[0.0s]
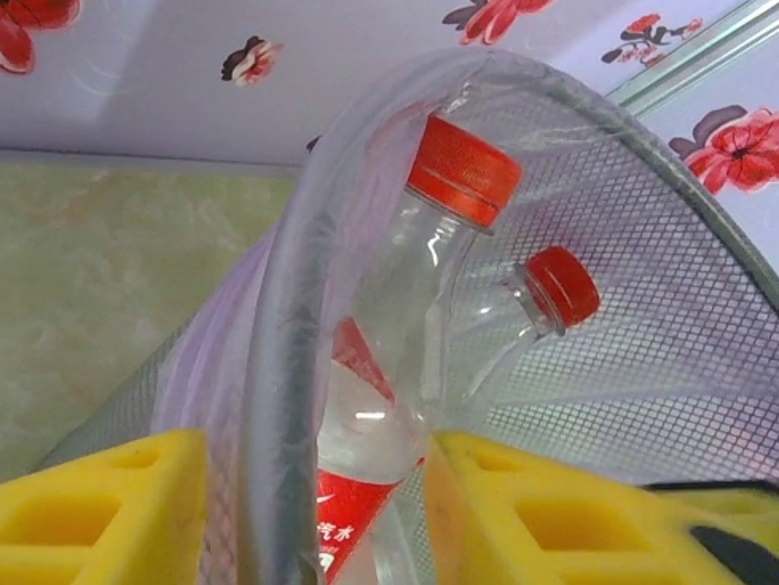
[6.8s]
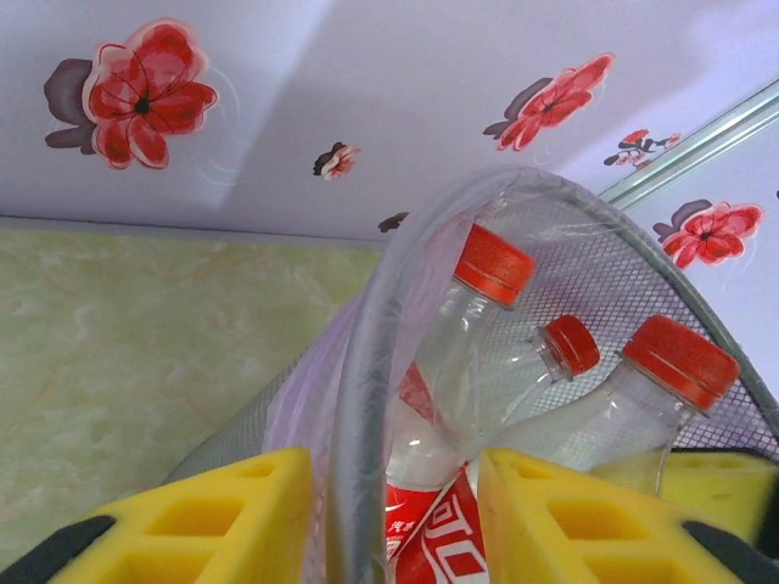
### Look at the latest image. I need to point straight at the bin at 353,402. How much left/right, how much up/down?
Aligning the claw with the bin at 353,402 in the gripper's own frame takes 7 millimetres left and 16 millimetres up.

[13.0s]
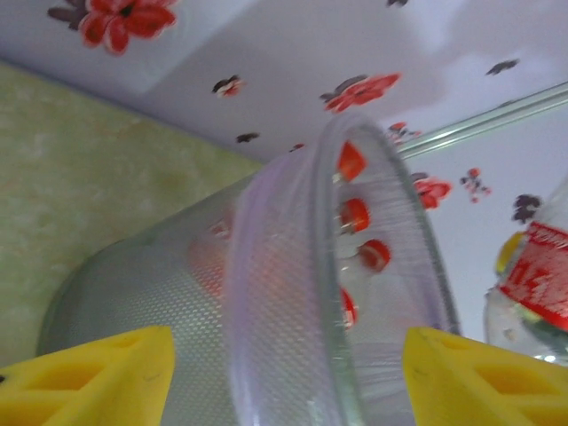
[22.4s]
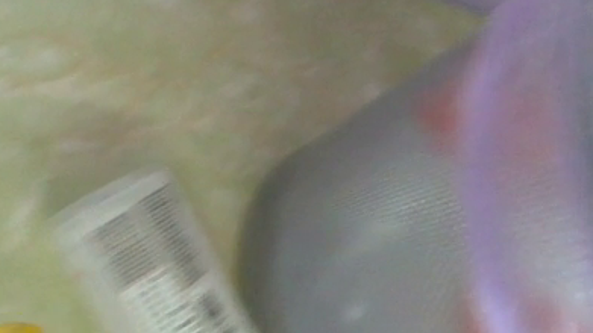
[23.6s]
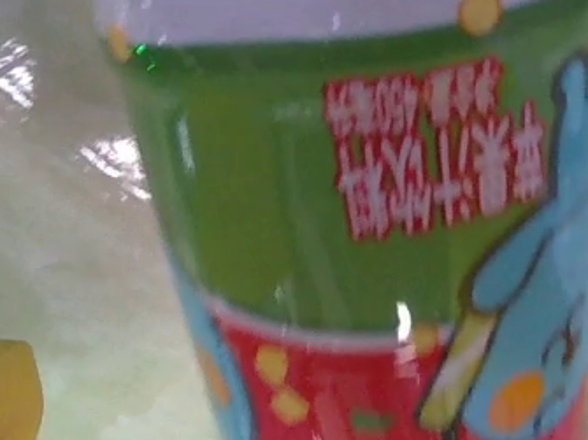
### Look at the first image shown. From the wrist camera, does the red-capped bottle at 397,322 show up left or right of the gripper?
To bring the tool in line with the red-capped bottle at 397,322, nudge it right.

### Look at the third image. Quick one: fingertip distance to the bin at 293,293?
The gap between the jaw tips and the bin at 293,293 is about 40 millimetres.

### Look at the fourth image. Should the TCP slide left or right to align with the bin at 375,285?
The bin at 375,285 is positioned to the gripper's right.

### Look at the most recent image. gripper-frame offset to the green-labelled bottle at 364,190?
My fingers reach the green-labelled bottle at 364,190 once I move 3 millimetres right, 35 millimetres up and 15 millimetres back.

